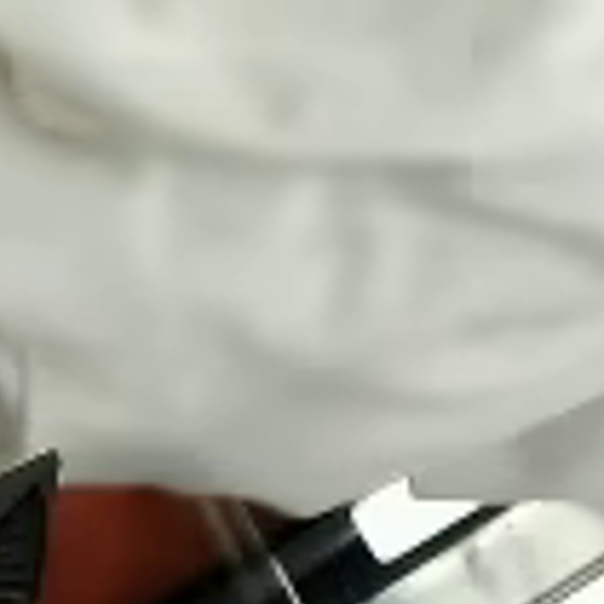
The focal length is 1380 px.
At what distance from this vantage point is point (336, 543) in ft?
1.274

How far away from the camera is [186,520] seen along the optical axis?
379 mm

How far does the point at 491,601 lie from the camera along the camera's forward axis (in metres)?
0.411

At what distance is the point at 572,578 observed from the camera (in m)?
0.416

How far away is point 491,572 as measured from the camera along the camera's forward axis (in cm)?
40.7

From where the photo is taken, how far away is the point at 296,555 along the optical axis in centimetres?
38.7

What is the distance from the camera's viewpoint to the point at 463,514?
15.63 inches

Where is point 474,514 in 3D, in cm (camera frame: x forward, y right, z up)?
(39.8, 5.0, -6.2)

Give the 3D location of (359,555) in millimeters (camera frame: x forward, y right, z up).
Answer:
(391, 16, -72)

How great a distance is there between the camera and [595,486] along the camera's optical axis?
1.332ft

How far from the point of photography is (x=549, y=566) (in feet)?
1.353
